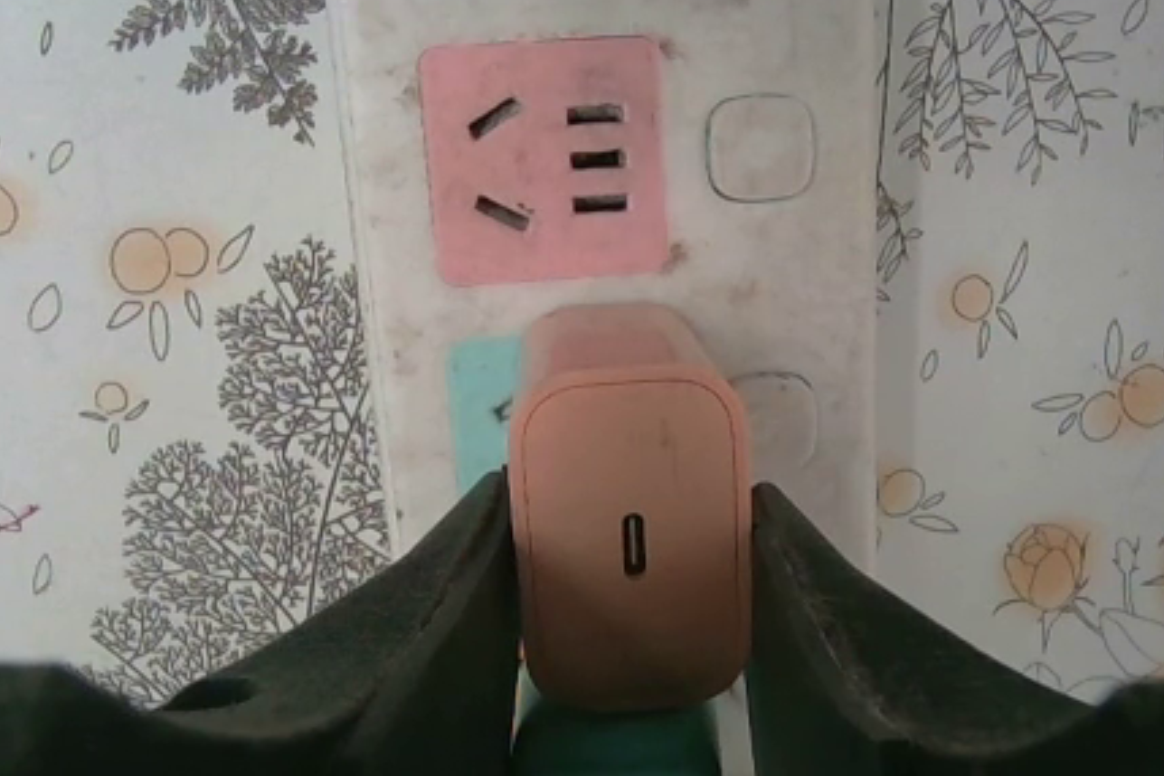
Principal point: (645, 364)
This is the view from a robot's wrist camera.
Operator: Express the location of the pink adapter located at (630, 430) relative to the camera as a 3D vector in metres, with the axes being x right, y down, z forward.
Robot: -0.002, 0.007, 0.122
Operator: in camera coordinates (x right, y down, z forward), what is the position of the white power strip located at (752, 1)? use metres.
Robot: 0.015, -0.052, 0.151
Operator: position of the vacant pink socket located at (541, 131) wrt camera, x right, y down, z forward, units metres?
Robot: -0.015, -0.033, 0.152
